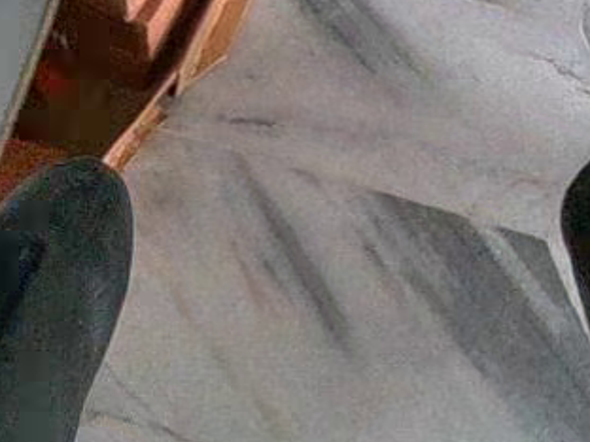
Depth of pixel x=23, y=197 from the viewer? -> The z-distance from the camera to pixel x=23, y=197 is 87 millimetres.
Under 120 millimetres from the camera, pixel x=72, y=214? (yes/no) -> yes
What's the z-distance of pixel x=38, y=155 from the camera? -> The camera is separated from pixel x=38, y=155 by 776 millimetres.
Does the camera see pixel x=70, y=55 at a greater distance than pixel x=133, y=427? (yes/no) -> yes
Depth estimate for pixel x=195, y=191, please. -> Along the camera's viewing axis, pixel x=195, y=191 is 848 millimetres out.
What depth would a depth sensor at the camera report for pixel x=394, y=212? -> In this image, the depth of pixel x=394, y=212 is roughly 856 millimetres.
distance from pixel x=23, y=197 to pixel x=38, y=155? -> Taking depth into account, pixel x=23, y=197 and pixel x=38, y=155 are 730 millimetres apart.
